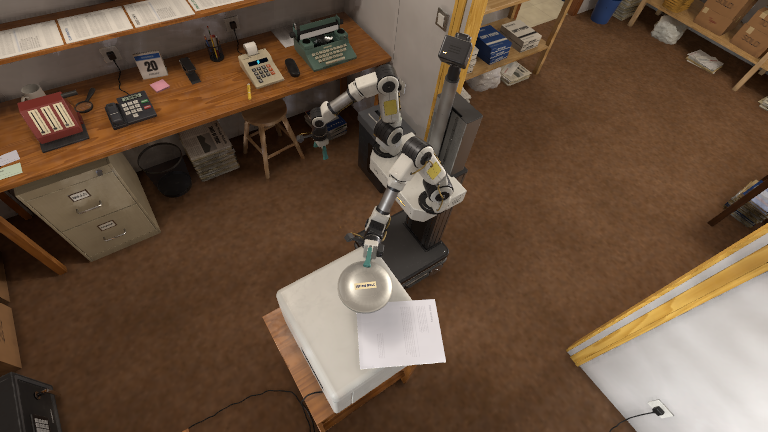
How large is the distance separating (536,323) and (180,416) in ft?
6.585

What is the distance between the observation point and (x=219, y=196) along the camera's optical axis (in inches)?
106.69

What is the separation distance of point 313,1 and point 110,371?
247.5cm

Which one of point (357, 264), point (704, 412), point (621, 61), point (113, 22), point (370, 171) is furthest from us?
point (621, 61)

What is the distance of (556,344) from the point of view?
7.589 ft

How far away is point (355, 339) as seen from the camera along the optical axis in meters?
1.296

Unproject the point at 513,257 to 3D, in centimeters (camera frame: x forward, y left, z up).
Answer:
(262.4, -86.4, -27.7)

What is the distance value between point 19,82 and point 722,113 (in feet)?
17.435

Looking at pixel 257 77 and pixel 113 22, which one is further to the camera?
pixel 257 77

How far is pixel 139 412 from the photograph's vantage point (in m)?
1.949

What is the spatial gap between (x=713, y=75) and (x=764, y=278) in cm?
387.8

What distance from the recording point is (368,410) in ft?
6.680

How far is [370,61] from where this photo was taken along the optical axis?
2.453 meters

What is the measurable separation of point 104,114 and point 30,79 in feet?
1.382

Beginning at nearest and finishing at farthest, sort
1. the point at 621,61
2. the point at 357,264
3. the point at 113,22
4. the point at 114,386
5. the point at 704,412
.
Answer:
the point at 357,264
the point at 704,412
the point at 113,22
the point at 114,386
the point at 621,61

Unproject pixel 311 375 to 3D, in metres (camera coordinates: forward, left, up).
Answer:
(1.500, 0.276, -0.608)

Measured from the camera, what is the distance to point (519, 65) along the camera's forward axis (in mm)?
3764

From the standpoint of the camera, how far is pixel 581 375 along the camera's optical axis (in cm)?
222.4

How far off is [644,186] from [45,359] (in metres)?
4.062

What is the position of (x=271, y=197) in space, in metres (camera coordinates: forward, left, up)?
(2.740, 0.783, 0.129)

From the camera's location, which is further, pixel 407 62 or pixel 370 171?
pixel 370 171

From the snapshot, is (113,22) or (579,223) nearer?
(113,22)

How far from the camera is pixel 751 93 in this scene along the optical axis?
3.911m
